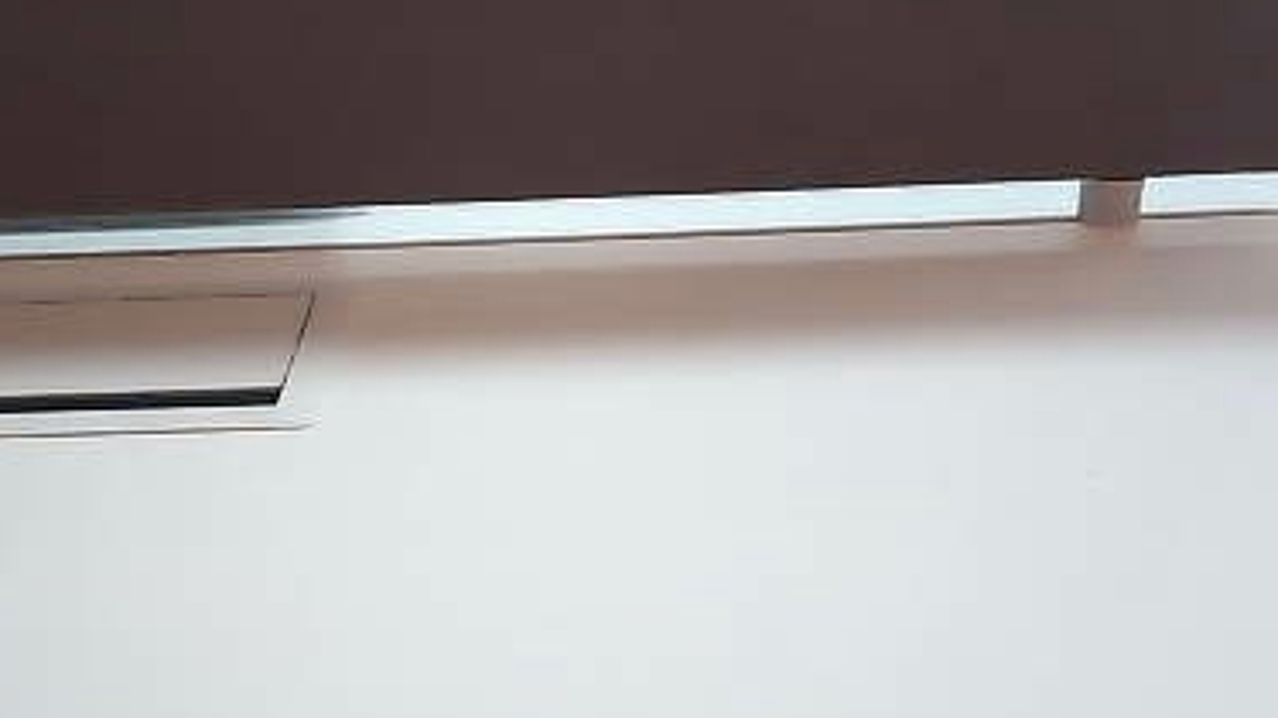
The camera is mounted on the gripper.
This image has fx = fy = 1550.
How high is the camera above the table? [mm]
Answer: 243
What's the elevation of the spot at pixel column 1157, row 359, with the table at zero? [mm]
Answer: 0
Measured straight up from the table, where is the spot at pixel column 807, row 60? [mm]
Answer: 80
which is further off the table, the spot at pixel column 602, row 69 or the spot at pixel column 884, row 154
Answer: spot at pixel column 602, row 69
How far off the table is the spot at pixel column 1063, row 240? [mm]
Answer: 0
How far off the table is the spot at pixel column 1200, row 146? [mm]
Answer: 38
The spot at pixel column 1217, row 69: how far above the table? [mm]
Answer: 70
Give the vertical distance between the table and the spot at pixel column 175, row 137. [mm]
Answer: 55
